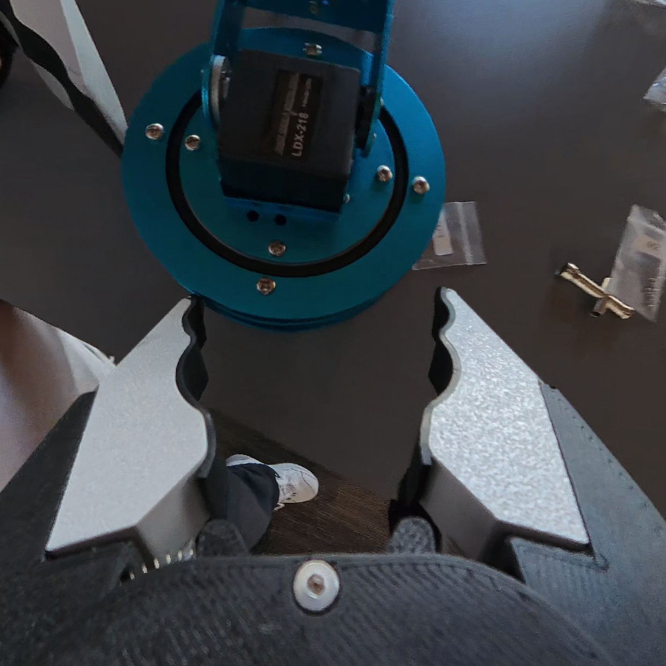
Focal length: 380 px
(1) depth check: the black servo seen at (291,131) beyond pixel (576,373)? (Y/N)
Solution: N
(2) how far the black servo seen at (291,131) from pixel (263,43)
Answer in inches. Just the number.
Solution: 2.3
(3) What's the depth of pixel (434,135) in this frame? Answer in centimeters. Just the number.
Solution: 14.2
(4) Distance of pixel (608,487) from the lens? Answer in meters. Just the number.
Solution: 0.069
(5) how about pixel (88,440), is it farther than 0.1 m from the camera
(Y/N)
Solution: N
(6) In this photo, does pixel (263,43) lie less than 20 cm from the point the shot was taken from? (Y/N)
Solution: Y
